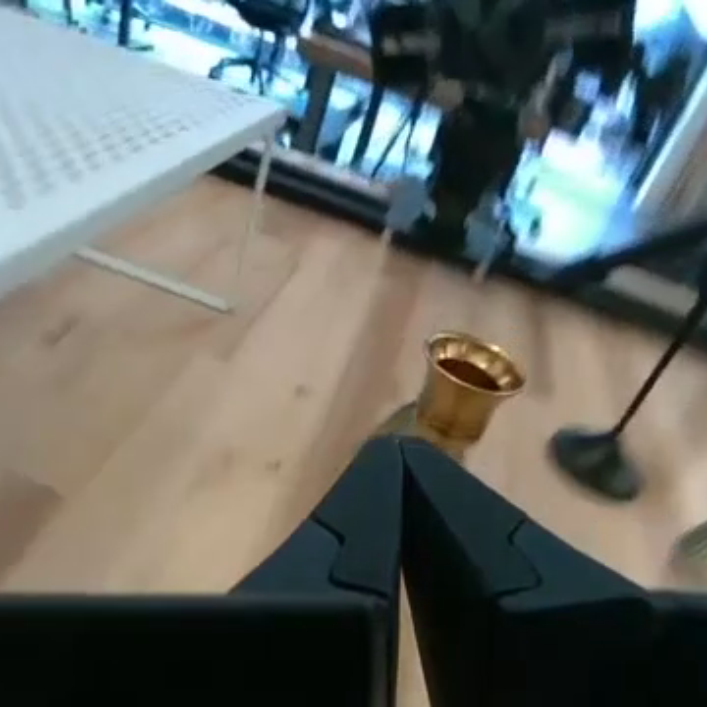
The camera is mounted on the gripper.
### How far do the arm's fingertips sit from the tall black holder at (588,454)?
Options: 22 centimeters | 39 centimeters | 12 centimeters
39 centimeters

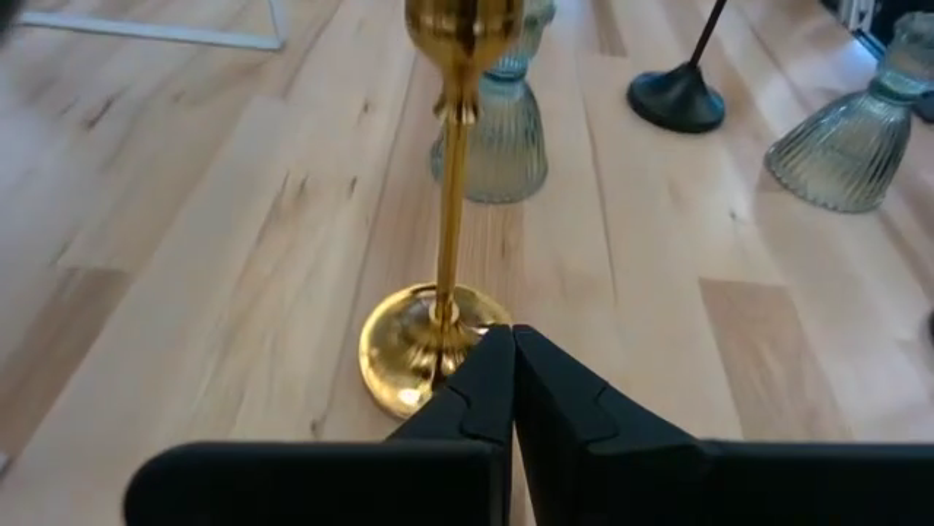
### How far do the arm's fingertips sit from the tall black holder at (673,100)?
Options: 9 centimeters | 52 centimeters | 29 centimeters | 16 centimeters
29 centimeters

